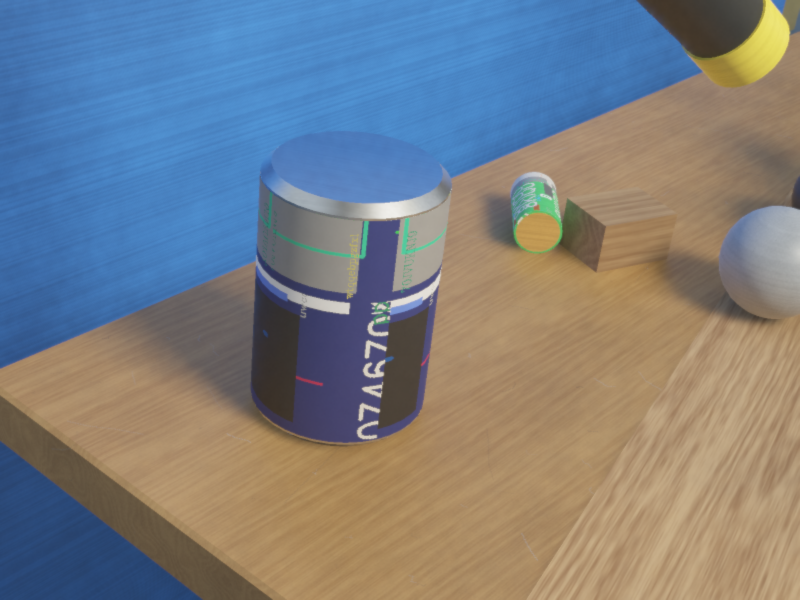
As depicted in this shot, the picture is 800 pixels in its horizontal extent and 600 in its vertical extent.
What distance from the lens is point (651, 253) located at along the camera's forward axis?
2.142 ft

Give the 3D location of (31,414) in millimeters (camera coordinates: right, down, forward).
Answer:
(-150, 47, 489)

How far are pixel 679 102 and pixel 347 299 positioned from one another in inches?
19.93

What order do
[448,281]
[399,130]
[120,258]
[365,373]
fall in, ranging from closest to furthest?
[365,373], [448,281], [120,258], [399,130]

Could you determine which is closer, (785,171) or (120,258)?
(120,258)

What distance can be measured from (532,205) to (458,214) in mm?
54

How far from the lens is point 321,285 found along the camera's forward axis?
44.7 centimetres

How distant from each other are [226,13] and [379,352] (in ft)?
1.017

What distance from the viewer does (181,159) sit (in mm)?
714

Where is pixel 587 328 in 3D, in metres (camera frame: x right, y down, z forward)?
(0.092, 0.014, 0.589)

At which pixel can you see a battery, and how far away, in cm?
[535, 213], 63.9 cm

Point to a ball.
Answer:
[764, 262]

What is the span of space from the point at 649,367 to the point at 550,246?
11.0cm

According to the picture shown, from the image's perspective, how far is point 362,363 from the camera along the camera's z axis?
18.30 inches

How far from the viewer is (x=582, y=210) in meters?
0.641

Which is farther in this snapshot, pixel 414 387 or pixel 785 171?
pixel 785 171

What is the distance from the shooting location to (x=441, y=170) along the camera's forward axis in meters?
0.465

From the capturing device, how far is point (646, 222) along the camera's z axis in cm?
63.9

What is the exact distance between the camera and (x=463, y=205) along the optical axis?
69.4 centimetres
